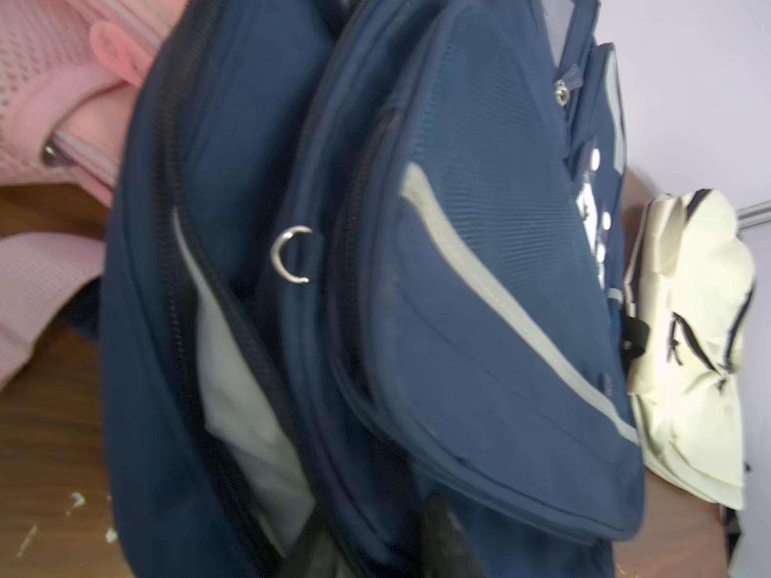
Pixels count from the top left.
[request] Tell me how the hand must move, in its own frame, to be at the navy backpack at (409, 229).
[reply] 9 mm right, then 65 mm up, then 19 mm forward.
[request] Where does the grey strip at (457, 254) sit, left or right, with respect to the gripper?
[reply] Right.
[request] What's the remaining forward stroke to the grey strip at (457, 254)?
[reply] 30 mm.
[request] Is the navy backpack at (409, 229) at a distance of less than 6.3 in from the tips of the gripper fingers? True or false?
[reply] True.
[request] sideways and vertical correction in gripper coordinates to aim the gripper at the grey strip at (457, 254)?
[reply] 25 mm right, then 55 mm up.
